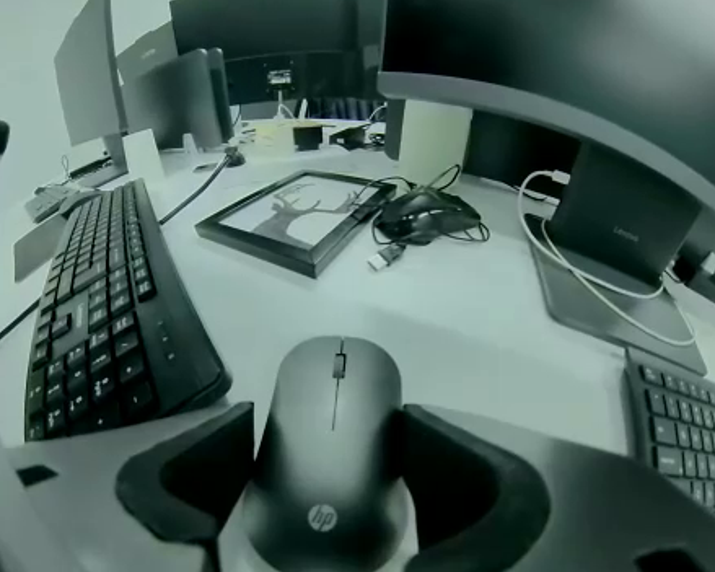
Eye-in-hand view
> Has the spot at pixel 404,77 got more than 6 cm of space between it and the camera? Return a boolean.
true
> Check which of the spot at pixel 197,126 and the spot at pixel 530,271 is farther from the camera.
The spot at pixel 197,126 is farther.
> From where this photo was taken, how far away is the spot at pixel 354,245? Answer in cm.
That's 22.3 cm.
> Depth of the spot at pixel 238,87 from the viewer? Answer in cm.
Its depth is about 54.5 cm.
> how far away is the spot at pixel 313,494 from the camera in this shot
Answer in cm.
6.5 cm from the camera.
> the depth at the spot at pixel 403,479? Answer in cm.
The spot at pixel 403,479 sits about 8.3 cm away.
